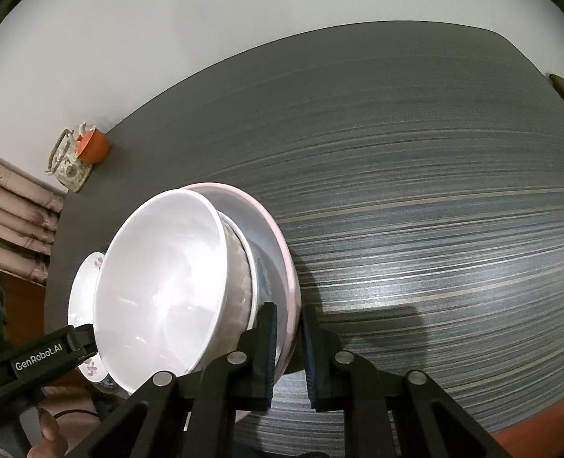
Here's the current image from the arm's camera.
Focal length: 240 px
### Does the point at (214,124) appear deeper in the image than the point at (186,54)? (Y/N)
N.

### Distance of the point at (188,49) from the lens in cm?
34.8cm.

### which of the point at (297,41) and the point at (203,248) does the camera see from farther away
The point at (297,41).

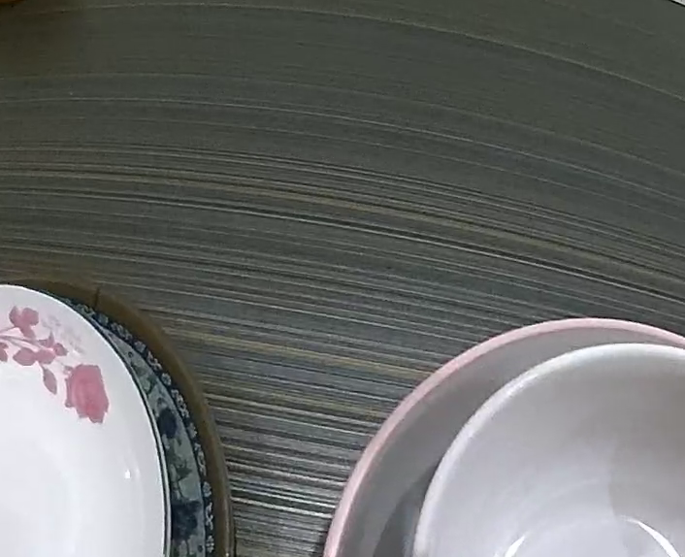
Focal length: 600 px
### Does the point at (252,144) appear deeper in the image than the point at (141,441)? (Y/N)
Y.

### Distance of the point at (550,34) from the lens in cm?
35.6cm.

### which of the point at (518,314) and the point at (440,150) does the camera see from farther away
The point at (440,150).

